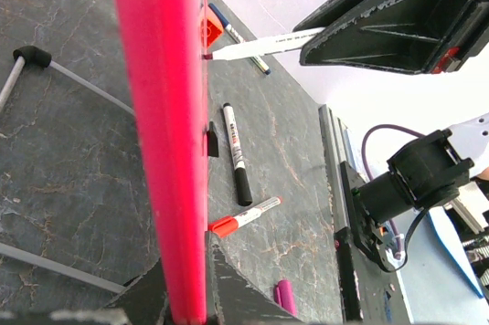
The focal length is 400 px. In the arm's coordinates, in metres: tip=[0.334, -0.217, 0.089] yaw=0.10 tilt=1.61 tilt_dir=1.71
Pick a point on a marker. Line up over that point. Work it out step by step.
Marker: pixel (239, 168)
Spot straight below the gripper: (86, 319)
Error right in the picture ≈ 0.126 m
Error up in the picture ≈ 0.191 m
Picture right, in the arm's axes = (cos(yaw), sin(yaw)) = (cos(0.10), sin(0.10)) = (0.995, 0.100)
Picture up, in the arm's axes = (-sin(yaw), cos(yaw)) = (-0.100, 0.995)
Move = error right × picture right + error up × picture up = 0.126 × (0.995, 0.100) + 0.191 × (-0.100, 0.995) = (0.106, 0.203) m
Goal = tip + move = (0.334, -0.217) + (0.106, 0.203) = (0.440, -0.014) m
Length of the move = √(0.106² + 0.203²) = 0.229 m
Lined up to begin with (within 0.02 m)? 0.229 ≥ 0.02, so no
